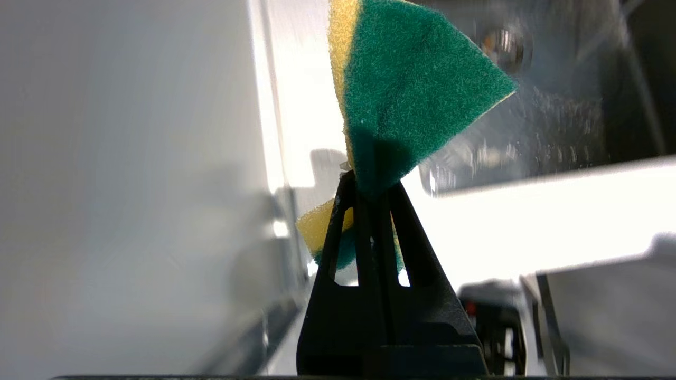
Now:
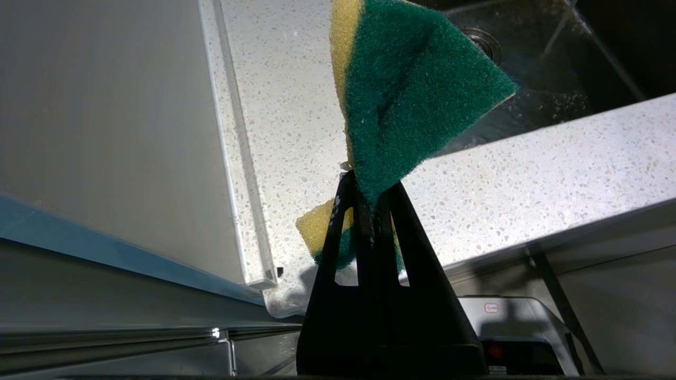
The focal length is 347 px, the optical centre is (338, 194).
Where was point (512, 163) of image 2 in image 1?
[500, 206]
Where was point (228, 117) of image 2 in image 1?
[274, 152]
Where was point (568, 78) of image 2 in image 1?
[589, 89]
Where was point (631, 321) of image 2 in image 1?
[591, 299]
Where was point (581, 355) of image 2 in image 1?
[542, 319]
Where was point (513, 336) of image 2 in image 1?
[487, 297]
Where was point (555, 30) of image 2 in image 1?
[592, 32]
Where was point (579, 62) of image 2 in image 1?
[605, 72]
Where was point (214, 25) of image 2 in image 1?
[264, 55]
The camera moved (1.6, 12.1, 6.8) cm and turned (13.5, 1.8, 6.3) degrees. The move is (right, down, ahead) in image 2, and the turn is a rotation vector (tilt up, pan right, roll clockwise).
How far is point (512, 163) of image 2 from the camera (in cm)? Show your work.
Same point in image 1: (500, 206)
Lens distortion: small
With the camera's turn undone = (500, 206) rotated by (-13.5, -1.8, -6.3) degrees = (496, 271)
Shift in y = 271 - 163 = 108 px
Pixels from centre = 271 - 194 = 77 px
Depth = (focal length * move down - pixels from centre * move ahead) / shift = (347 * 12.1 - 77 * 6.8) / 108 = (4198.7 - 523.6) / 108 = 3675.1 / 108 = 34.0 cm
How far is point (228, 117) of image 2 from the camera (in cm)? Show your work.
Same point in image 1: (274, 152)
Lens distortion: small
With the camera's turn undone = (274, 152) rotated by (-13.5, -1.8, -6.3) degrees = (263, 242)
Shift in y = 242 - 117 = 125 px
Pixels from centre = 242 - 194 = 48 px
Depth = (focal length * move down - pixels from centre * move ahead) / shift = (347 * 12.1 - 48 * 6.8) / 125 = (4198.7 - 326.4) / 125 = 3872.3 / 125 = 31.0 cm
